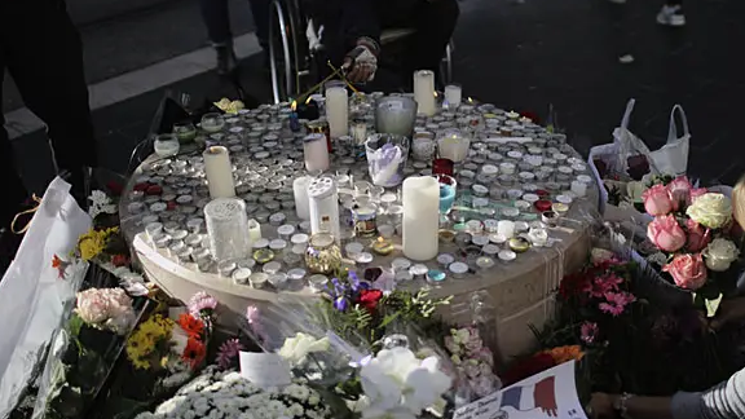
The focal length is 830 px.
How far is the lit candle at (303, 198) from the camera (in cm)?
238.3
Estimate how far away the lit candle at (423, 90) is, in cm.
301.2
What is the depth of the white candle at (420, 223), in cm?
217.4
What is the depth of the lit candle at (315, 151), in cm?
260.4
